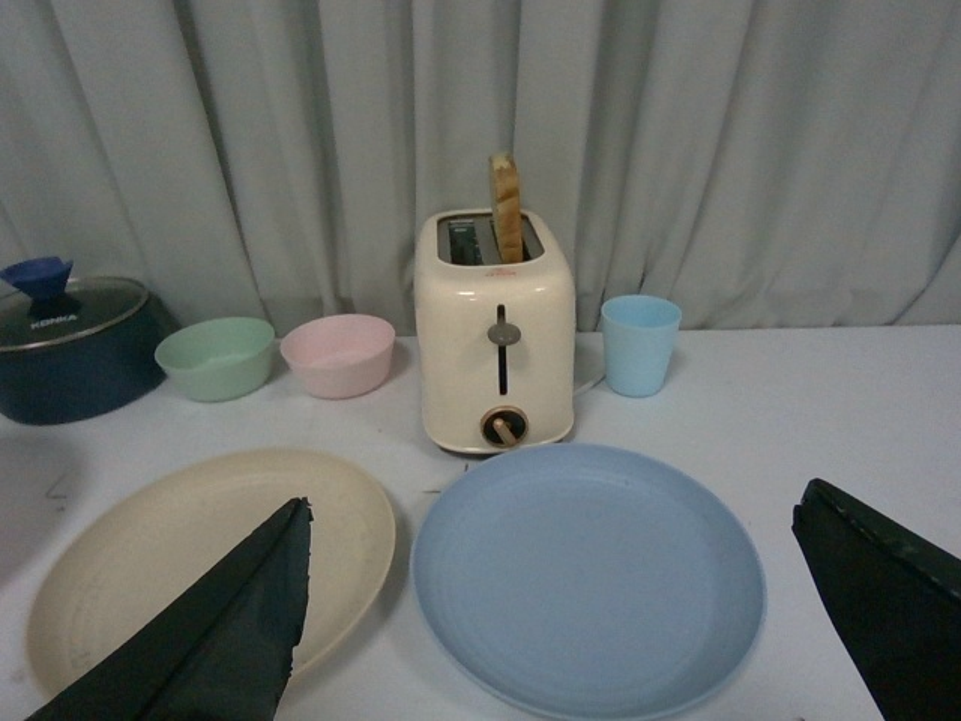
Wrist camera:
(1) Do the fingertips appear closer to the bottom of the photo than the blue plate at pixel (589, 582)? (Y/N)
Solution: N
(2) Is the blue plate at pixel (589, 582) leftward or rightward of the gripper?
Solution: Right
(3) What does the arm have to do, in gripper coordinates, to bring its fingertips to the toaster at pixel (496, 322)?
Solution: Right: 0.1in; down: 5.0in; forward: 13.2in
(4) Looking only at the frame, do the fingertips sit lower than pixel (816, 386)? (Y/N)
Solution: Y
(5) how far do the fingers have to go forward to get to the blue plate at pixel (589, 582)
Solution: ~7.7in
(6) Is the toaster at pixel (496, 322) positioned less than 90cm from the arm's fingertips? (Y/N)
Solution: Y
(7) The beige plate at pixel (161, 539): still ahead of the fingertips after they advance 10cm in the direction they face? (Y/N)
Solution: Y
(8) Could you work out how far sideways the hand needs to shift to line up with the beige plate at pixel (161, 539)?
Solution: Left: 9.5in
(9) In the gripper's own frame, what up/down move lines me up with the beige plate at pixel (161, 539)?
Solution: Down: 10.0in
